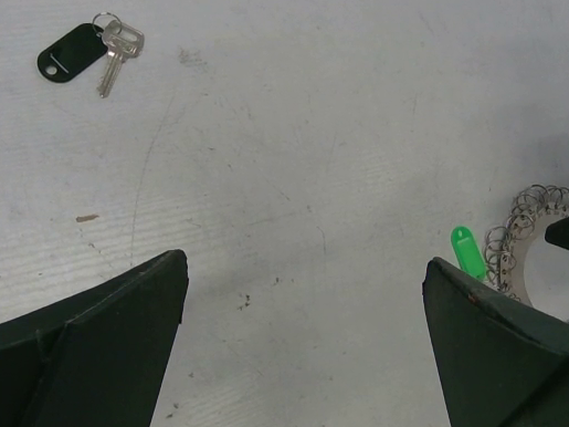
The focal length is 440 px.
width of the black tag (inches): 0.9
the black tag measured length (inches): 1.7
